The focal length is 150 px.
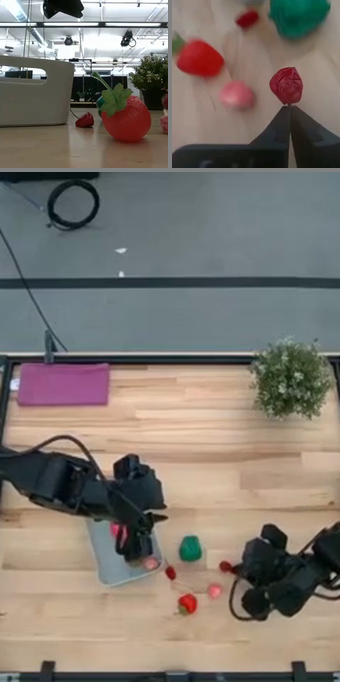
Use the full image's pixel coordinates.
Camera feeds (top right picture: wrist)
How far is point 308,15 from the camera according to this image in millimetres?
126

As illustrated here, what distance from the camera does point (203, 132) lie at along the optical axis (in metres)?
0.155

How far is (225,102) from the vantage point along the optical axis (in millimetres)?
137

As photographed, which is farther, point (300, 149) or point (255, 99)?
point (255, 99)

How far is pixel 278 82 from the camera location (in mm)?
96

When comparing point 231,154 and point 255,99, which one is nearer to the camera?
point 231,154

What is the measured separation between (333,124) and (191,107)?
14.3 cm

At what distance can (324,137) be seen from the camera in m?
0.059

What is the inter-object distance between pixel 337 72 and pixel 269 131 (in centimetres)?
9.5

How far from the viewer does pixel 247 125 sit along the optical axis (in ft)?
0.461

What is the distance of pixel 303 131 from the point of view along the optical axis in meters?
0.066

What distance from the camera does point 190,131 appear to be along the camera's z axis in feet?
0.529

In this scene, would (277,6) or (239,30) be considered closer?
(277,6)

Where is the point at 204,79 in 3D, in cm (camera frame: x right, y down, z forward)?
(-5.7, -0.4, 18.0)

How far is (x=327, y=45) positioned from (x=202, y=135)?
0.151m

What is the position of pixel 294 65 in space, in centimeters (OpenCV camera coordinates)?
(3.8, -1.8, 14.5)

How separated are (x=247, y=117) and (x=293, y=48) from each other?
0.083 m
